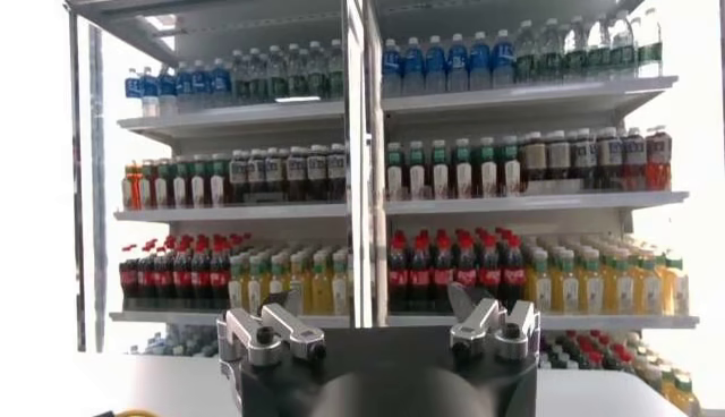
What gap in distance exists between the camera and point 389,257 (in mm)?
1188

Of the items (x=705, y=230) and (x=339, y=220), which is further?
(x=339, y=220)

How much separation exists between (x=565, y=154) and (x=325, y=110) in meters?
0.768

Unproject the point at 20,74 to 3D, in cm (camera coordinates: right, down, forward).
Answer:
(-180.2, -72.4, 195.0)

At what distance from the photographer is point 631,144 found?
1101 mm

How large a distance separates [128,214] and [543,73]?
1.509m

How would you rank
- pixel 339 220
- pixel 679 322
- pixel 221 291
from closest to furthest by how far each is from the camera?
pixel 679 322 → pixel 221 291 → pixel 339 220

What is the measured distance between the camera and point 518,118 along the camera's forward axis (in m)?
1.392

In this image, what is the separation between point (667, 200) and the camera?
106.4 centimetres

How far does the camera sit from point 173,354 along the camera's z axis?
4.261 ft

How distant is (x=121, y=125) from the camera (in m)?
1.419

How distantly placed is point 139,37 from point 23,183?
114.3 cm

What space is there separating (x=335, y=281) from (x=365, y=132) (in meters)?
0.481

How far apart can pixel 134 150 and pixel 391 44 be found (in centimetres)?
132.2

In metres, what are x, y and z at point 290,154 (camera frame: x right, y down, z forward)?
(-0.263, -0.202, 1.299)

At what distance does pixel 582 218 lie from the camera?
1429mm

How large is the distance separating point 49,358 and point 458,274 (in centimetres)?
100.3

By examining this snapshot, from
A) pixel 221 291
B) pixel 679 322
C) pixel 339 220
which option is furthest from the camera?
pixel 339 220

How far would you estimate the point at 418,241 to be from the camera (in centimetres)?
120.3

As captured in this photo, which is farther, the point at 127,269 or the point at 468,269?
the point at 127,269

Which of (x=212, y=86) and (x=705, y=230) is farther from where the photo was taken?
(x=212, y=86)

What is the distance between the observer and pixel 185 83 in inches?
53.95

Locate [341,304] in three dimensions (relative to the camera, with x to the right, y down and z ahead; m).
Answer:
(-0.080, 0.291, 1.204)
